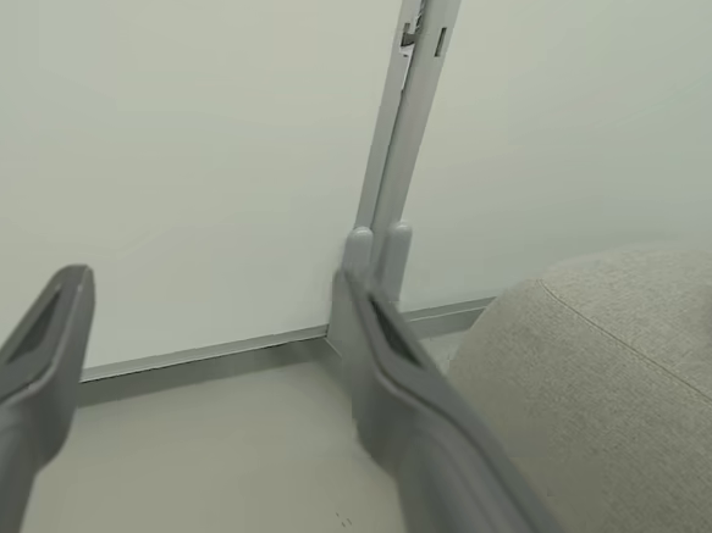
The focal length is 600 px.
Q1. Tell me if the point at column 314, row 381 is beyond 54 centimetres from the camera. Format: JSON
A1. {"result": true}

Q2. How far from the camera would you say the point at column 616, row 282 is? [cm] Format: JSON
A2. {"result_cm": 57.5}

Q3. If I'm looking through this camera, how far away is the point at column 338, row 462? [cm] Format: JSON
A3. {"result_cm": 76.9}

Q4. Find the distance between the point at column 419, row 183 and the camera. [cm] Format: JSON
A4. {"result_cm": 86.1}

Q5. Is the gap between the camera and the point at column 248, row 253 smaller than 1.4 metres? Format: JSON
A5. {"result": true}

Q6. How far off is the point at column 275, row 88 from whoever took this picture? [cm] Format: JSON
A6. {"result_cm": 65.9}

